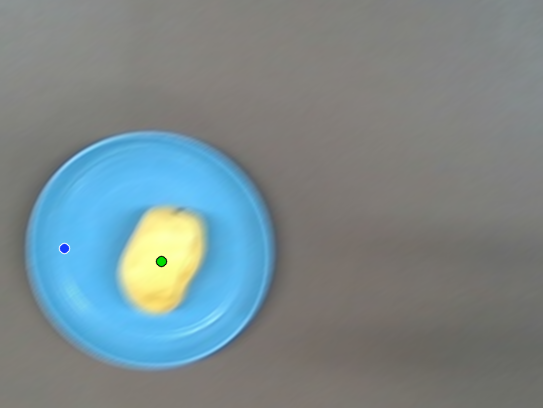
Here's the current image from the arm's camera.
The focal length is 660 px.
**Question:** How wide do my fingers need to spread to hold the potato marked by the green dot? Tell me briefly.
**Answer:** The potato marked by the green dot: about 5.8 centimetres.

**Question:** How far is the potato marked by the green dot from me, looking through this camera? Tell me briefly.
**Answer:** Approximately 50.9 centimetres.

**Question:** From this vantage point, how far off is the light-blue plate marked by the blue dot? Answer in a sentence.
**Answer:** The camera is 54.8 centimetres from the light-blue plate marked by the blue dot.

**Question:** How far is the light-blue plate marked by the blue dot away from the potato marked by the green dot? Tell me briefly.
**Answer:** Around 9.4 centimetres, point to point.

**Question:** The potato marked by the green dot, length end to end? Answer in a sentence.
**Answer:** I make the potato marked by the green dot about 8.7 centimetres.

